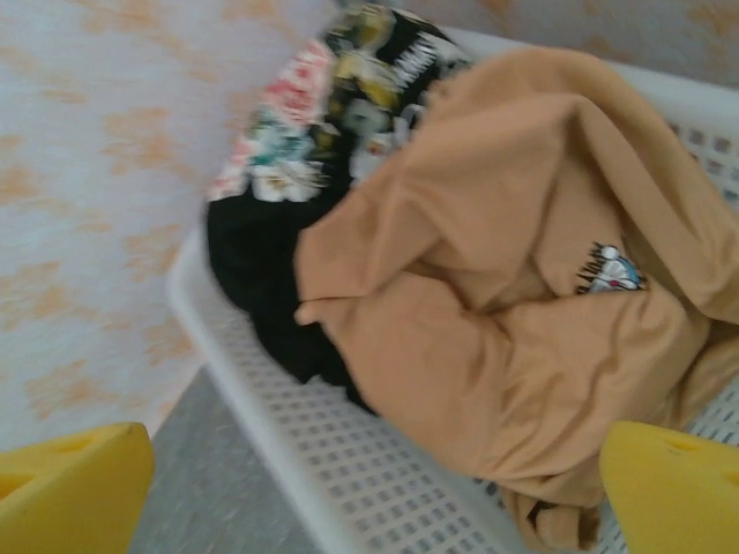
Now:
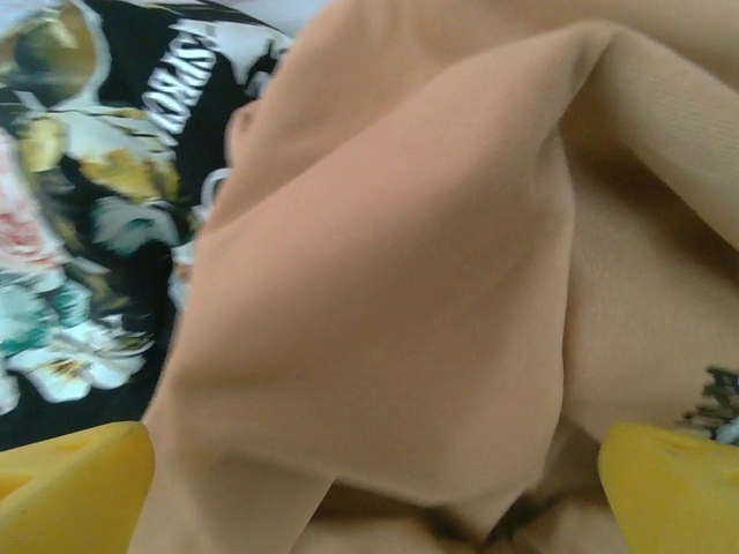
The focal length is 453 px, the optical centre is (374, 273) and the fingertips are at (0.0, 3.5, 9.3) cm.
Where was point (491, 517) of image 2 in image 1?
[482, 301]
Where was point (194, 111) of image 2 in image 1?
[420, 75]
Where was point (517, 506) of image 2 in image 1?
[493, 301]
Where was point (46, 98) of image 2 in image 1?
[354, 46]
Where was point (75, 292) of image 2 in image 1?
[305, 142]
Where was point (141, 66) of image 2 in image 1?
[399, 46]
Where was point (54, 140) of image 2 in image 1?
[352, 66]
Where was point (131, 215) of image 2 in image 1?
[359, 111]
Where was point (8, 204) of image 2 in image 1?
[309, 86]
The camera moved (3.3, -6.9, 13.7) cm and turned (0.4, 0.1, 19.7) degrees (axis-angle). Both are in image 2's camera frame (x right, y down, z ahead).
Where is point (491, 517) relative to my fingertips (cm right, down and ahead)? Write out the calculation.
In image 1: (482, 301)
Lens distortion: small
Corrected for the turn = (482, 301) rotated by (-0.4, -0.1, -19.7) degrees = (485, 266)
Disparity in y = 266 - 517 = -251 px
Pixels from centre = 266 - 273 = -7 px
Depth = (focal length × move down - pixels from centre × move ahead) / disparity = (453 × (-6.9) - (-7) × 13.7) / (-251) = (-3125.7 - (-95.9)) / (-251) = -3029.8 / (-251) = 12.1 cm
Right of the camera = (x - centre x) × depth / focal length = (491 - 374) × 12.1 / 453 = 3.1 cm
Down from the camera = (y - centre y) × depth / focal length = (517 - 273) × 12.1 / 453 = 6.5 cm
From the fingertips = (right, down, depth) - fingertips = (3.1, 6.5, 12.1) - (0.0, 3.5, 9.3) = (3.1, 3.0, 2.8) cm
If I closed now, would that point be between the fingertips? no
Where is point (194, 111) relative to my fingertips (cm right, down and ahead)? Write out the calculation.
In image 1: (420, 75)
Lens distortion: small
Corrected for the turn = (420, 75) rotated by (-0.4, -0.1, -19.7) degrees = (350, 75)
Disparity in x = 350 - 194 = 156 px
Pixels from centre = 350 - 374 = -24 px
Depth = (focal length × move right - pixels from centre × move ahead) / disparity = (453 × 3.3 - (-24) × 13.7) / 156 = (1494.9 - (-328.8)) / 156 = 1823.7 / 156 = 11.7 cm
Right of the camera = (x - centre x) × depth / focal length = (194 - 374) × 11.7 / 453 = -4.6 cm
Down from the camera = (y - centre y) × depth / focal length = (111 - 273) × 11.7 / 453 = -4.2 cm
From the fingertips = (right, down, depth) - fingertips = (-4.6, -4.2, 11.7) - (0.0, 3.5, 9.3) = (-4.6, -7.7, 2.4) cm
If I closed now, would that point be between the fingertips? no
